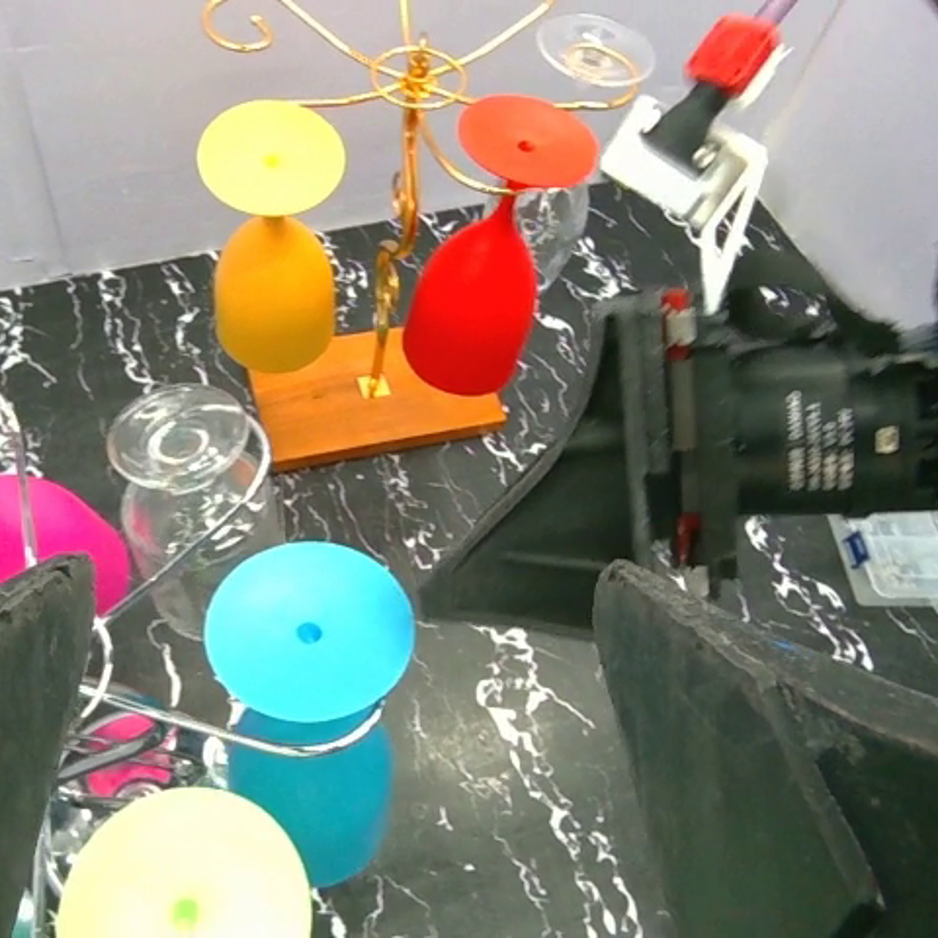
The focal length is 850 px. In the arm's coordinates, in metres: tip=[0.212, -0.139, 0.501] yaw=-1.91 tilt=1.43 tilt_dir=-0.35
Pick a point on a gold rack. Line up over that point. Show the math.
Gold rack: at (419, 77)
Where the gripper would land: (276, 886)
Gap right in the picture ≈ 0.055 m
Gap up in the picture ≈ 0.399 m
Picture right, in the arm's axes = (cos(yaw), sin(yaw)) = (cos(-1.91), sin(-1.91)) = (-0.333, -0.943)
Picture up, in the arm's axes = (-sin(yaw), cos(yaw)) = (0.943, -0.333)
Move = gap right * picture right + gap up * picture up = 0.055 * (-0.333, -0.943) + 0.399 * (0.943, -0.333) = (0.358, -0.185) m
New position = tip + move = (0.212, -0.139) + (0.358, -0.185) = (0.570, -0.324) m
Length of the move = sqrt(0.358^2 + (-0.185)^2) = 0.403 m
Lined up before moving (within 0.02 m)? 0.403 >= 0.02, so no
